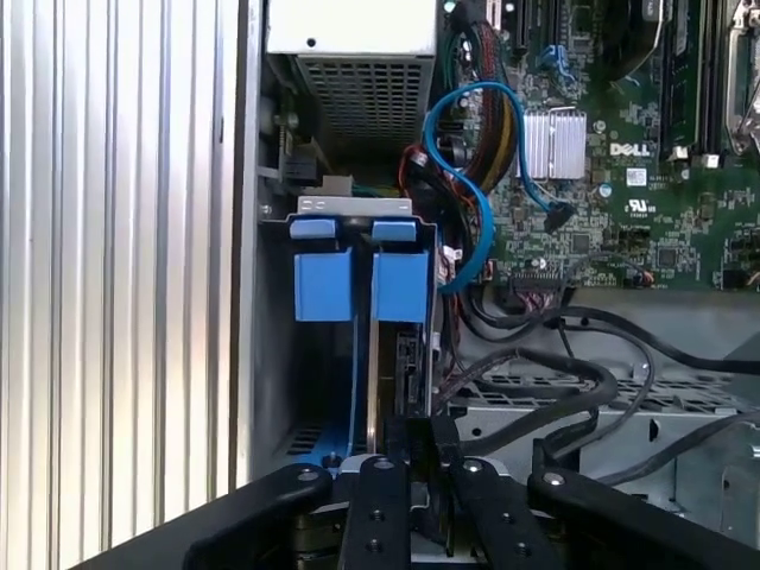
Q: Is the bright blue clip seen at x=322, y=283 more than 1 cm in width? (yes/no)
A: yes
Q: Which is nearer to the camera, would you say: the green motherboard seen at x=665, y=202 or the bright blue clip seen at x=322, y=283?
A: the bright blue clip
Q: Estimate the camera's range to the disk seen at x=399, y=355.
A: about 18.6 cm
